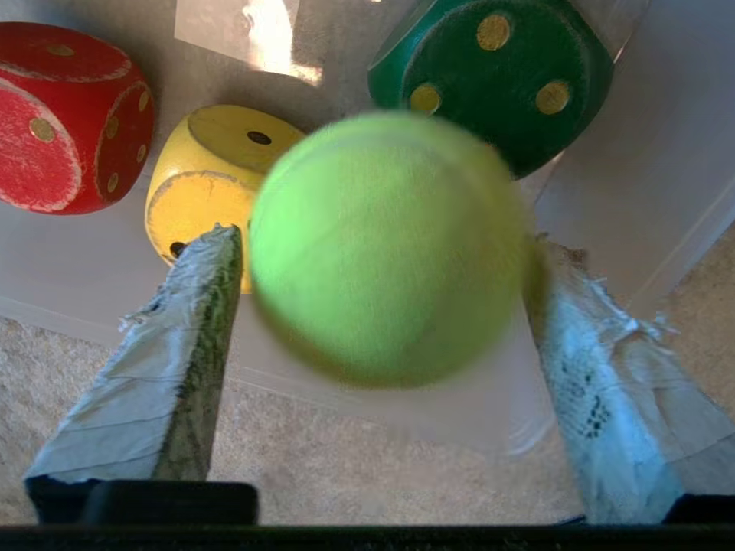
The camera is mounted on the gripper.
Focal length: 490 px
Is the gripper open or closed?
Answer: Open, with its fingers apart around a ball.
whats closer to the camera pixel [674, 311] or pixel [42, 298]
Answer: pixel [674, 311]
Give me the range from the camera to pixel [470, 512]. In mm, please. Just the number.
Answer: 332
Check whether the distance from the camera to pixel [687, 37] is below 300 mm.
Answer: yes
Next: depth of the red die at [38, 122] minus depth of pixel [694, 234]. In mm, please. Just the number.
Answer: -60
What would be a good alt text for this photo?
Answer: A robot gripper's view of a tennis ball between its worn fingers, with red, yellow and green dice in a clear bin behind it.
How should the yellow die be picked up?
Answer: Grip it by two opposite sides.
